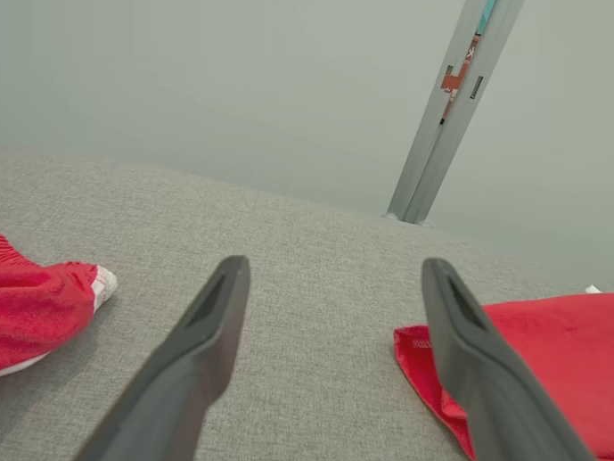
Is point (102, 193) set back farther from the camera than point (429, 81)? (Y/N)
N

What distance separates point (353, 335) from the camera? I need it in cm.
27.6 cm

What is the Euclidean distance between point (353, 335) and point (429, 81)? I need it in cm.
52.5 cm

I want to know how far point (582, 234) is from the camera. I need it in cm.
80.1 cm

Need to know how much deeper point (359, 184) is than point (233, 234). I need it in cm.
41.0 cm

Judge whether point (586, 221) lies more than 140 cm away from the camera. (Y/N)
N

